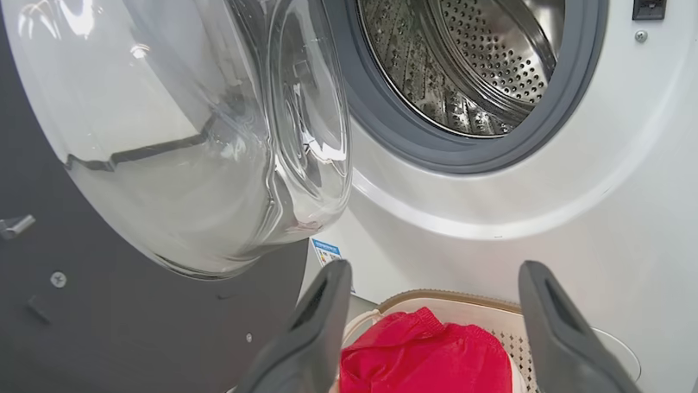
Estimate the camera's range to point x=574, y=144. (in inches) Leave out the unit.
15.4
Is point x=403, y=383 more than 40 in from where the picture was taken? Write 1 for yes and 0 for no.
0
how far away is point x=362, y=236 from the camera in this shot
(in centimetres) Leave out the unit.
66.9
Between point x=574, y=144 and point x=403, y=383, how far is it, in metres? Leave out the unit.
0.333
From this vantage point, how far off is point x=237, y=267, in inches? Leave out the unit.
13.4
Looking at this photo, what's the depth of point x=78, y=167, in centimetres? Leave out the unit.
23.7
